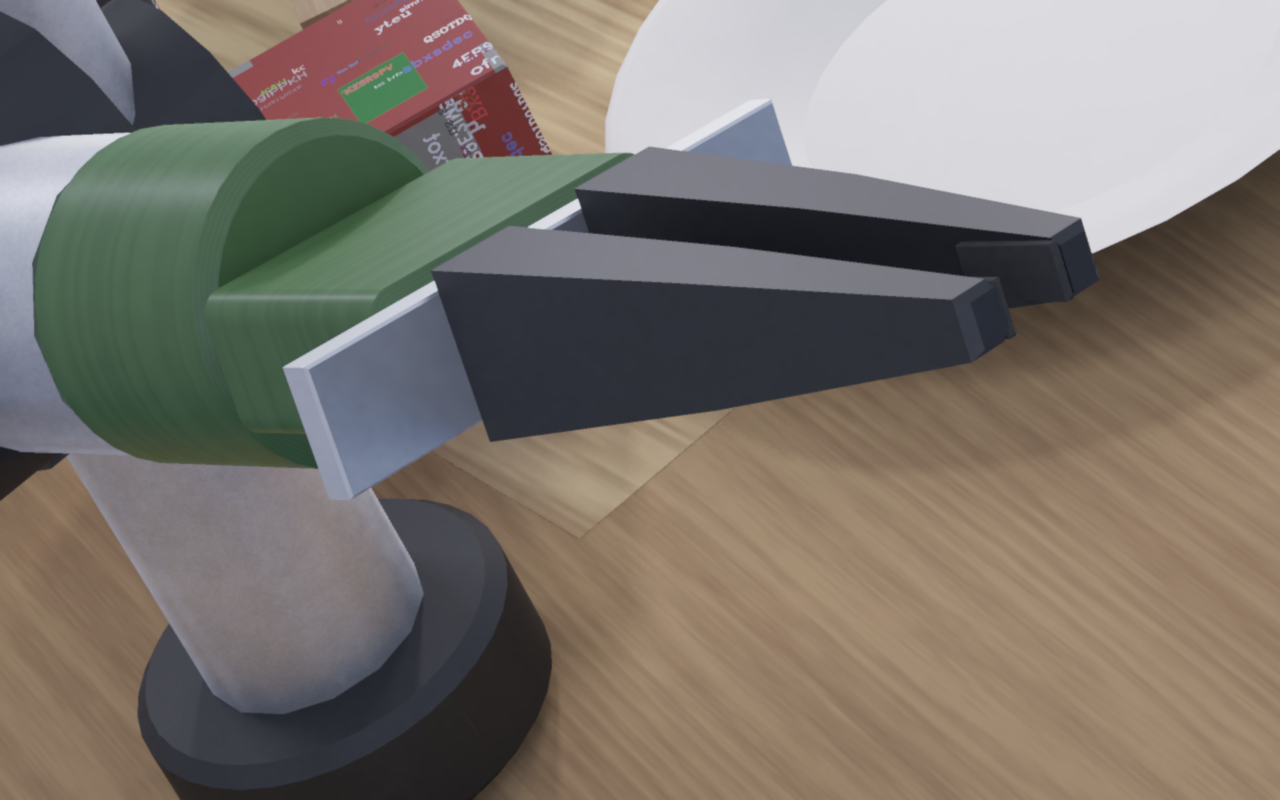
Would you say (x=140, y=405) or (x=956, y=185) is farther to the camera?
(x=956, y=185)

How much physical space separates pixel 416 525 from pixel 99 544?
0.459ft

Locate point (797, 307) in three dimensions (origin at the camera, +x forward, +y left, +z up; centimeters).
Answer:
(71.0, -2.3, 1.3)

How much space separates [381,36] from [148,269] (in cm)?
46.2

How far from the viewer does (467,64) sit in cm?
124.0

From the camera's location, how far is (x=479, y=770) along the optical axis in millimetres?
1143

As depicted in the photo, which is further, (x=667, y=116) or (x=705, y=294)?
(x=667, y=116)

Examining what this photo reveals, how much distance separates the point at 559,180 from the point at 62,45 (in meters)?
0.275

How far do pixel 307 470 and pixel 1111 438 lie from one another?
0.191 m

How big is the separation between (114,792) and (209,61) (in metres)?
0.220

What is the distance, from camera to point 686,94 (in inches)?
51.48

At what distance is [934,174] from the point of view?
125.8 centimetres

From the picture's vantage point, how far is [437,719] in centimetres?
113.1

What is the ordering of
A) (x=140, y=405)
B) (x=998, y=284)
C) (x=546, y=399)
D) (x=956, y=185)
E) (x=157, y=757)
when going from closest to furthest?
(x=998, y=284)
(x=546, y=399)
(x=140, y=405)
(x=157, y=757)
(x=956, y=185)

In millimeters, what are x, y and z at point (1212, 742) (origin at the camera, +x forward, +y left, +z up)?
(1066, -124, -74)

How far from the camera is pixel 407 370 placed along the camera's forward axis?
75.3 cm

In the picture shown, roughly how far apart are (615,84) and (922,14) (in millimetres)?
84

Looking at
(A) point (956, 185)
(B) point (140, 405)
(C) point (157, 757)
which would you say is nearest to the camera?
(B) point (140, 405)

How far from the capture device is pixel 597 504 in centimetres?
121.6

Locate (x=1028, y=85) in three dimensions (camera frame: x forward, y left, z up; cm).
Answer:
(127.1, -10.0, 8.1)

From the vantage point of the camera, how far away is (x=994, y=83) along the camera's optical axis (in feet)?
4.193

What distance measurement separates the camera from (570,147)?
4.399 ft

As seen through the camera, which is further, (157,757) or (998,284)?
(157,757)
